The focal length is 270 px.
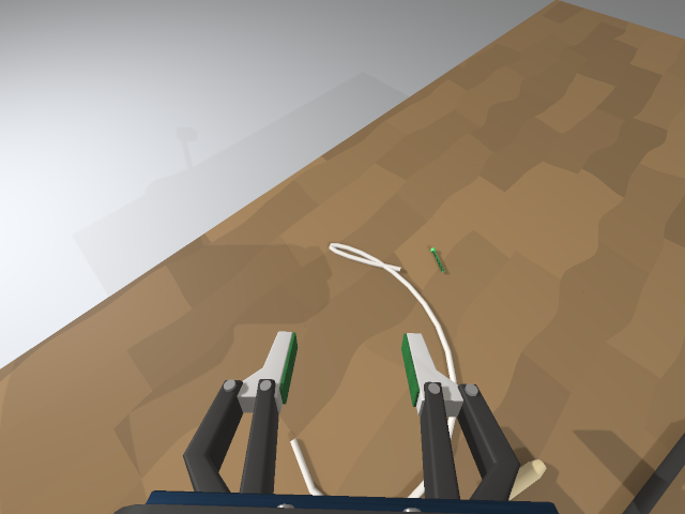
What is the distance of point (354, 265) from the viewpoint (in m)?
0.25

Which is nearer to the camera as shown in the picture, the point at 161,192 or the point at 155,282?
the point at 155,282

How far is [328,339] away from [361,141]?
0.806 feet

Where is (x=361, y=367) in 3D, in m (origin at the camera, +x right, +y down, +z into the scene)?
(0.015, 0.087, 0.210)

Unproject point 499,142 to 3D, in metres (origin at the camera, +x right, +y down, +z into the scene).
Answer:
(0.198, -0.144, 0.335)

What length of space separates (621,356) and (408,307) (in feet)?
0.56

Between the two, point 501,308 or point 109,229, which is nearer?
point 501,308

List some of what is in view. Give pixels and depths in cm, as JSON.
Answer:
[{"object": "plug", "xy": [527, 477], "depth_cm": 17.1}, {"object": "bolt", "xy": [436, 256], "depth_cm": 25.4}, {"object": "pen", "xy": [658, 481], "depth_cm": 17.2}]

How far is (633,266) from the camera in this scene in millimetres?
253

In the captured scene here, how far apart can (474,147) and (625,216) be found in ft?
0.56

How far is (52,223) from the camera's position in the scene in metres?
1.23

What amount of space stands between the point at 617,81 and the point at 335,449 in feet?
2.02

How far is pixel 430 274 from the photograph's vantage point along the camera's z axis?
24.8cm

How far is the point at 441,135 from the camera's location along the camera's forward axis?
0.34 metres

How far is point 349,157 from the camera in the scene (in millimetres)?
321

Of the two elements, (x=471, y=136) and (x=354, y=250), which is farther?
(x=471, y=136)

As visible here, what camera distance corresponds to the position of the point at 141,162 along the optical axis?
141.8 cm

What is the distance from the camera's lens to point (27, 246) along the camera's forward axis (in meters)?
1.17
